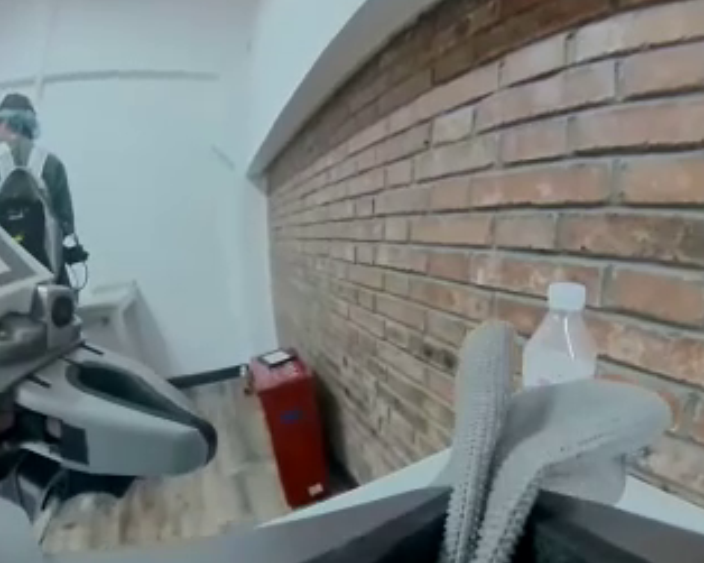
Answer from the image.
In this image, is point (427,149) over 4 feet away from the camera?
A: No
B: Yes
A
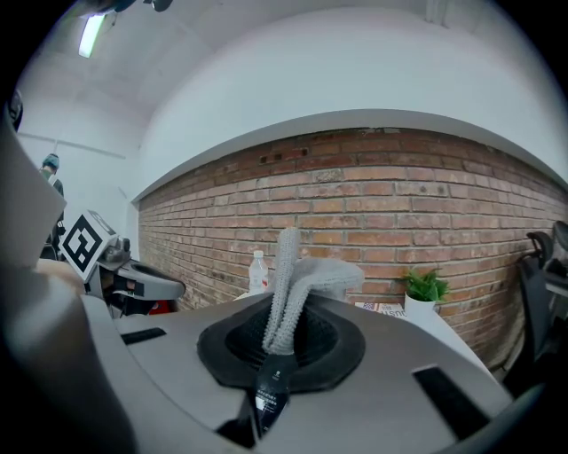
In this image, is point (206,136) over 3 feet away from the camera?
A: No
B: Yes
A
